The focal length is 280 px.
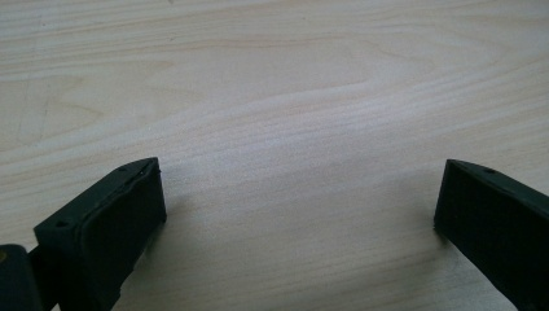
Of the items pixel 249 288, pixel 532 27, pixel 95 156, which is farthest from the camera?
pixel 532 27

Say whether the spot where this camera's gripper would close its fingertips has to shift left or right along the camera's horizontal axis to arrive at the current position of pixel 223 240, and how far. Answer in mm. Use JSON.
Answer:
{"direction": "left", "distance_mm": 27}

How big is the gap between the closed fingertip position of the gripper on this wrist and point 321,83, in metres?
0.041

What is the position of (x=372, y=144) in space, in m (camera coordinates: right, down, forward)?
(0.038, -0.004, 0.109)

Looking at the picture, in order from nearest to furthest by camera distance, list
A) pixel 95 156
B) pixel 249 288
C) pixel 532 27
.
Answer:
pixel 249 288 < pixel 95 156 < pixel 532 27

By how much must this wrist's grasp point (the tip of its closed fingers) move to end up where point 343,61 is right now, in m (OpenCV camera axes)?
(0.022, -0.050, 0.014)

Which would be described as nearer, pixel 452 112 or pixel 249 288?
pixel 249 288

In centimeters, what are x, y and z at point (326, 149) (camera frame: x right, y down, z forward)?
(2.0, -0.2, 10.8)

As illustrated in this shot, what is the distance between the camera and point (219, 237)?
94 mm

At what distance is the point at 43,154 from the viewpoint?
108mm

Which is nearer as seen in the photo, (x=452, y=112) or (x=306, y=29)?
(x=452, y=112)

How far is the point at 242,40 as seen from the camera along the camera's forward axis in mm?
134

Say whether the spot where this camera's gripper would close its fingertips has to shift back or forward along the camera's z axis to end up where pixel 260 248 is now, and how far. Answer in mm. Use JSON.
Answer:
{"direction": "back", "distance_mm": 21}

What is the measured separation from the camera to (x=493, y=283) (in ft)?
0.227

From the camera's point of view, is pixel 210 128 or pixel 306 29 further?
pixel 306 29

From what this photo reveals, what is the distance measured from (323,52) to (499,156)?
0.083 meters

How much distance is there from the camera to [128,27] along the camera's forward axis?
13.9 cm

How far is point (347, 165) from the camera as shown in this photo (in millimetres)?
105

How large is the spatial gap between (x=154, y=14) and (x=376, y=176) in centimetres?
13.3

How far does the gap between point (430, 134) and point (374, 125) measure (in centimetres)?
2.2

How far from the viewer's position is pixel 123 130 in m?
0.113

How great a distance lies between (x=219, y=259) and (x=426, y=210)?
0.237 ft

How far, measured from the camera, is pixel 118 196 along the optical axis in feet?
0.206

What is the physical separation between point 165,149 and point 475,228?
10.4 centimetres

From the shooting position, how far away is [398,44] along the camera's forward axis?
13.2cm

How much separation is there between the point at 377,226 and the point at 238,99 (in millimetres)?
73

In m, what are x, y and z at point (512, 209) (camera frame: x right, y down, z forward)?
(0.054, 0.012, 0.063)
